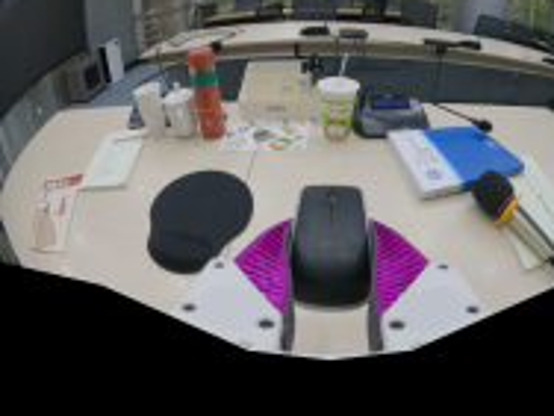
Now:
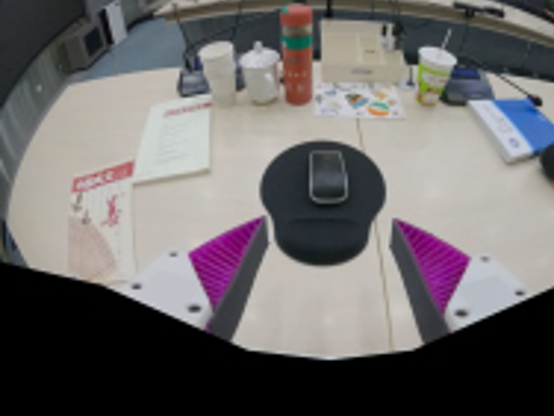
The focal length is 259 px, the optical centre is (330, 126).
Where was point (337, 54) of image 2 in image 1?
[257, 93]
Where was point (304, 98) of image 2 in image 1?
[216, 134]
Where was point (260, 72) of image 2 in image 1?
[175, 108]
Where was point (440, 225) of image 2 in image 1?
hidden
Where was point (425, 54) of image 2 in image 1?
[323, 85]
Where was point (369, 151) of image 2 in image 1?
[251, 182]
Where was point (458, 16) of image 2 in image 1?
[430, 53]
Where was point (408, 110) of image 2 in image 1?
[311, 144]
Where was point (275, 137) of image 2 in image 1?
[180, 165]
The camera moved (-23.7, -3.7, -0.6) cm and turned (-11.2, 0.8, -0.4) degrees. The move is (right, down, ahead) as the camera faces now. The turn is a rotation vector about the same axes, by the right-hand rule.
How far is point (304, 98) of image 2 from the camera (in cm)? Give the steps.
Match in image 1: (216, 134)
Lens distortion: too large to triangulate
Estimated depth ~ 59.6 cm
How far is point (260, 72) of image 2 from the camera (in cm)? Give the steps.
Match in image 1: (175, 108)
Lens distortion: too large to triangulate
Estimated depth ~ 53.5 cm
